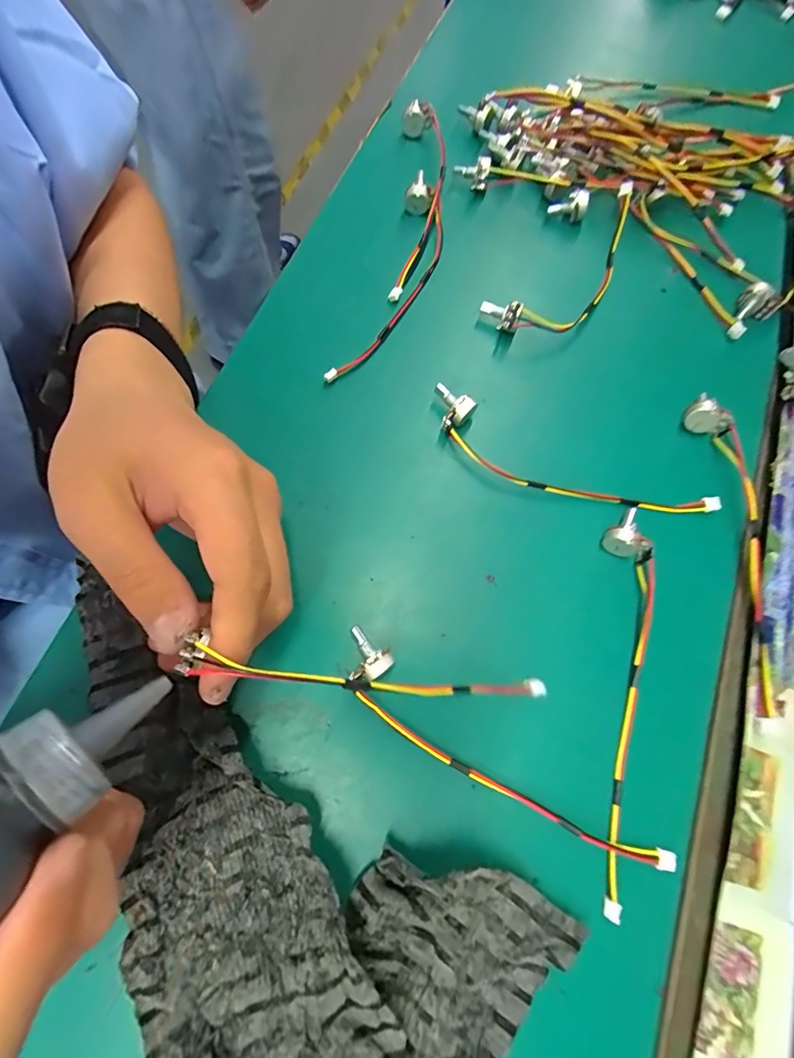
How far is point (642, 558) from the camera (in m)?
0.197
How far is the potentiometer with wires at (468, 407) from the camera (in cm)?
24.0
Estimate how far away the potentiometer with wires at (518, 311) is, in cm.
27.7
